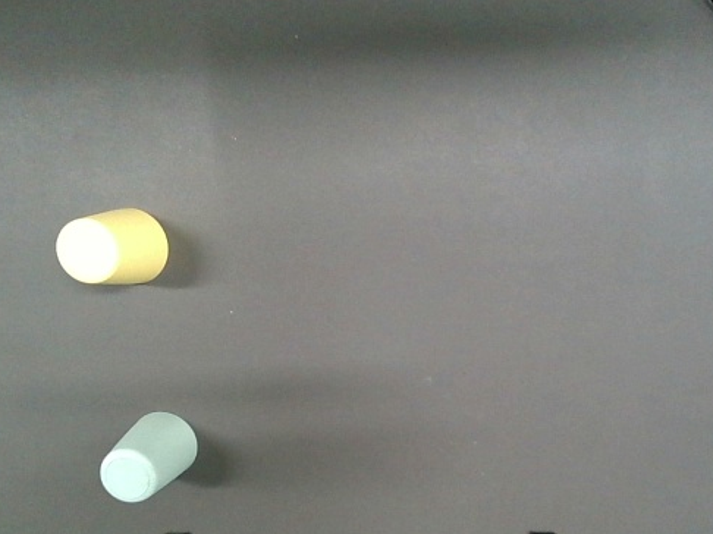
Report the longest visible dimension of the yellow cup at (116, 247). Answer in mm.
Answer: 102 millimetres
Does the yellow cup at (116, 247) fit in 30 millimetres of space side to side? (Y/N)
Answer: N
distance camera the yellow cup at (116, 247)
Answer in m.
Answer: 0.498 metres
